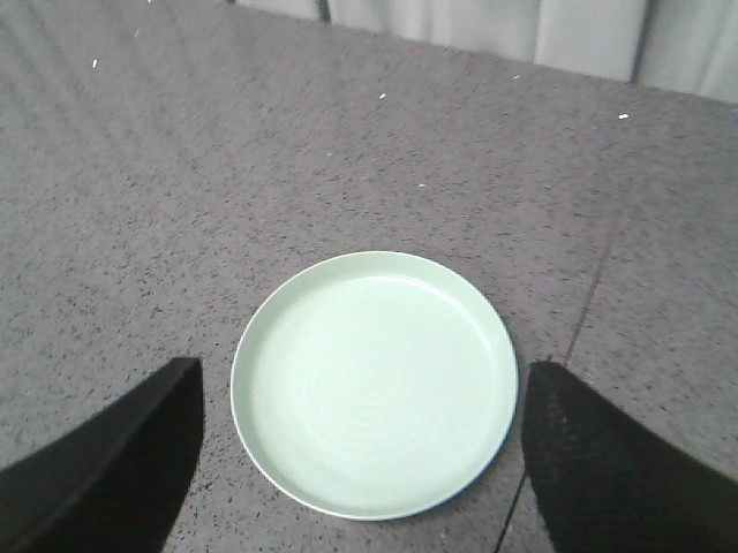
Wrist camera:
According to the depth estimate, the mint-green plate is 15 in from the camera.
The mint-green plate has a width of 7 in.
